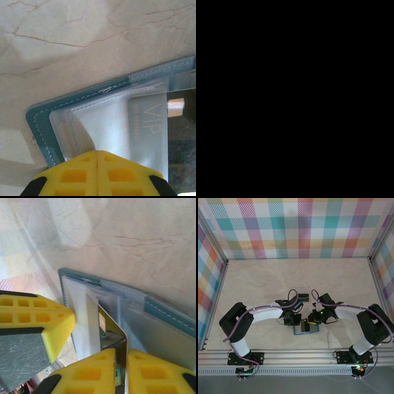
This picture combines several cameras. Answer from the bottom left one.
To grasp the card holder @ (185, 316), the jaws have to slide right.
